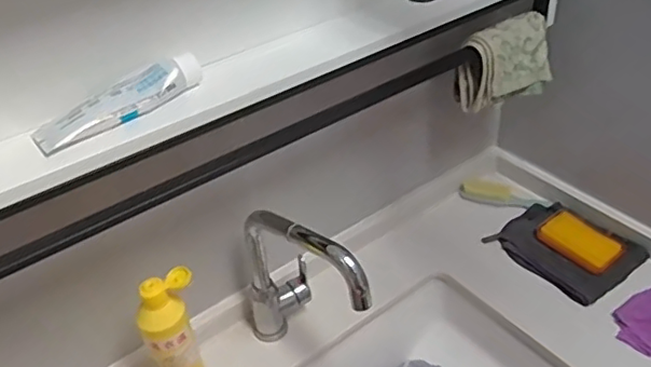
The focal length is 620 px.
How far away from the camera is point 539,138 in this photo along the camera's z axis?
1.037 m

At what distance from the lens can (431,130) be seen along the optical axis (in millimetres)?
1079

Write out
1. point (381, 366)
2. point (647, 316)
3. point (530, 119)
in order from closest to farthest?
1. point (647, 316)
2. point (381, 366)
3. point (530, 119)

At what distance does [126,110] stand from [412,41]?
0.334 metres

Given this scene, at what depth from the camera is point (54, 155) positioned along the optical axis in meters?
0.544

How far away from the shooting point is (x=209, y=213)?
0.828 m

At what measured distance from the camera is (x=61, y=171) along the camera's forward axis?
0.538 meters

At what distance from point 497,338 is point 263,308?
344mm

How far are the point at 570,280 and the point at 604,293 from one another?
47 millimetres

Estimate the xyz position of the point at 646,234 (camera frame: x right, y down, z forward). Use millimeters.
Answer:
(478, 76, 918)

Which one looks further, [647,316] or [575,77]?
[575,77]

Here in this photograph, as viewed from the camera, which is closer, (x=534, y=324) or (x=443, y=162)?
(x=534, y=324)

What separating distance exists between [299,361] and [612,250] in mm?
480

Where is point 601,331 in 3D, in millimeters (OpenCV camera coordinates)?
(373, 200, 831)

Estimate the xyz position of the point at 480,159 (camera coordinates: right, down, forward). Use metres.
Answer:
(0.275, -0.043, 1.094)

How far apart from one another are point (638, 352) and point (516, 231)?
9.45 inches

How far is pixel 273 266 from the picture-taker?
0.936 metres

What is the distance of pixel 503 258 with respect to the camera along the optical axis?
0.944 m

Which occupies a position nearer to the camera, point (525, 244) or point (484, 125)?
point (525, 244)

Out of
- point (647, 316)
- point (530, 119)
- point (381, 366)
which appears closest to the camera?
point (647, 316)

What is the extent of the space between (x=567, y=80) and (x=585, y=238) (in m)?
0.240

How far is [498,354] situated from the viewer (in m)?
0.906

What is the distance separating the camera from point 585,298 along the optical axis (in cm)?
87.9
